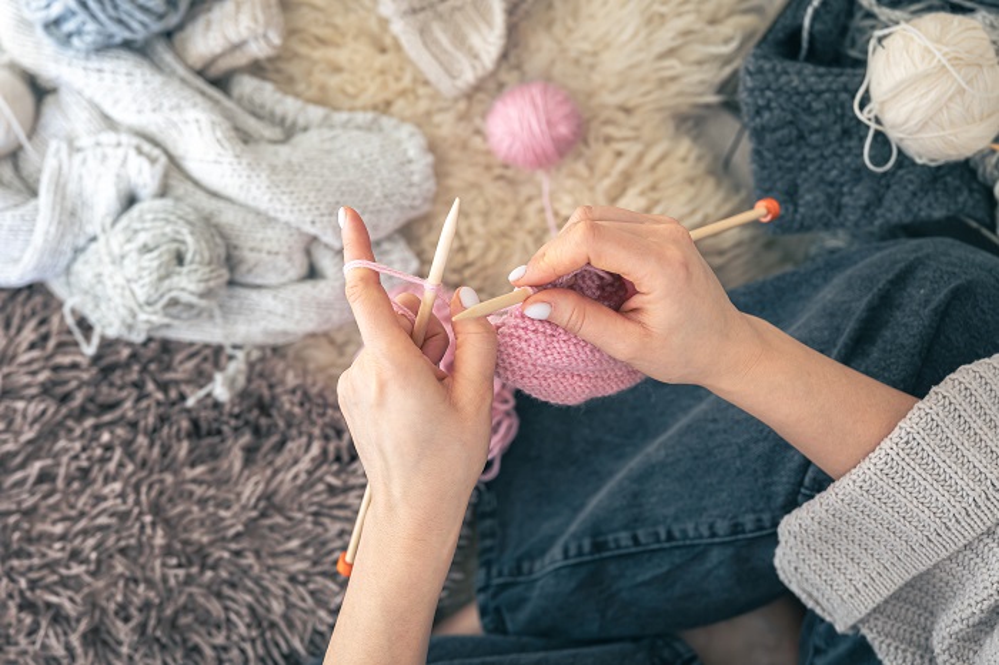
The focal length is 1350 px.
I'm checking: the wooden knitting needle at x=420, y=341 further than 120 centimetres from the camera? No
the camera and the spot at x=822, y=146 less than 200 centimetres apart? Yes
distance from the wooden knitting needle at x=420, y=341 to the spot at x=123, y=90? 37.5 centimetres
